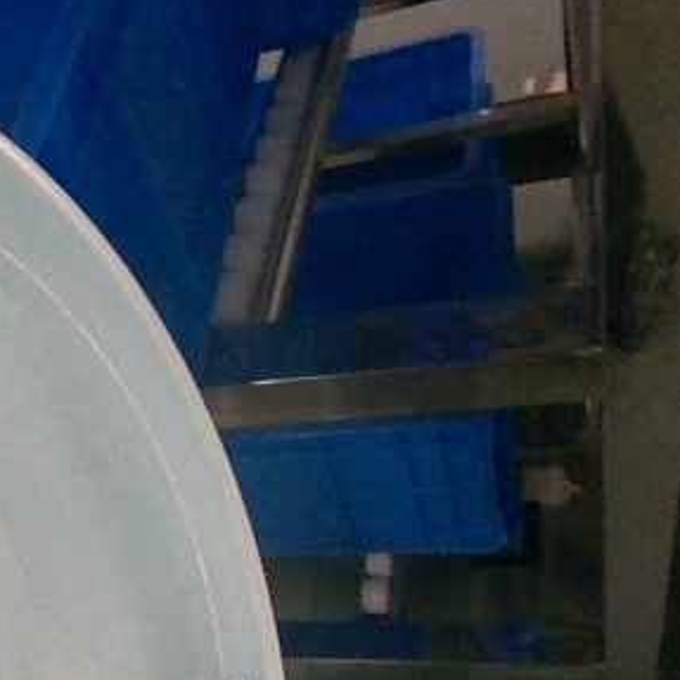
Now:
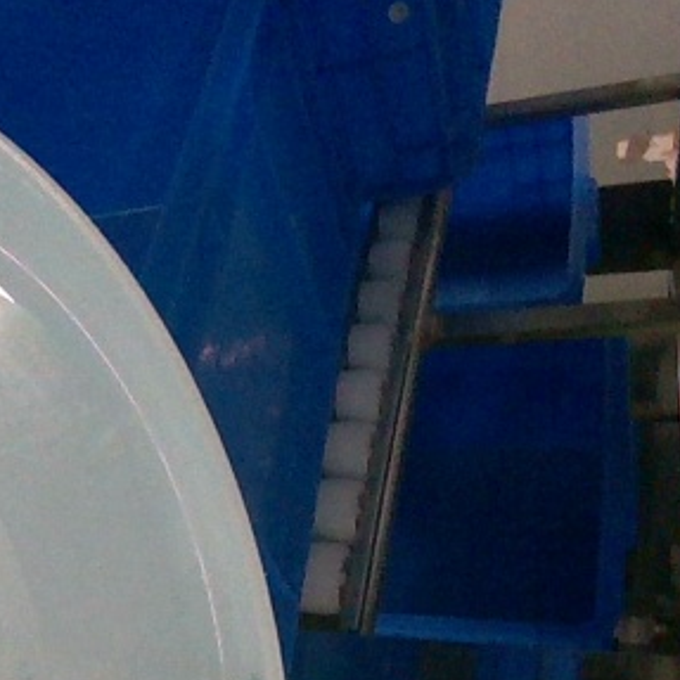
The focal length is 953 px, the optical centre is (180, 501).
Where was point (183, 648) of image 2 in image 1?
moved
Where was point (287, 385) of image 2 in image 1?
[197, 147]
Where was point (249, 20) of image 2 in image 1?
out of view
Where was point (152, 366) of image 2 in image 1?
on the gripper
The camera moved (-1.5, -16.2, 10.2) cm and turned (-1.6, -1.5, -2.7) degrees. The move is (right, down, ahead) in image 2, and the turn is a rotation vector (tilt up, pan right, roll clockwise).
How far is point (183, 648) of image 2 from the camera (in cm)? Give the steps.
Same point in image 1: it moved, so can't triangulate
Depth by eye ≈ 10.2 cm
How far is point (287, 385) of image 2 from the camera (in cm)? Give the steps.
Same point in image 1: (197, 147)
Lens distortion: small
With the camera's turn undone = (197, 147) rotated by (1.6, 1.5, 2.7) degrees = (240, 118)
Shift in y = 118 − 385 = -267 px
Pixels from centre = 118 − 501 = -383 px
Depth = (focal length × move down − pixels from centre × move ahead) / shift = (953 × (-16.2) − (-383) × 10.2) / (-267) = (-15438.6 − (-3906.6)) / (-267) = -11532 / (-267) = 43.2 cm
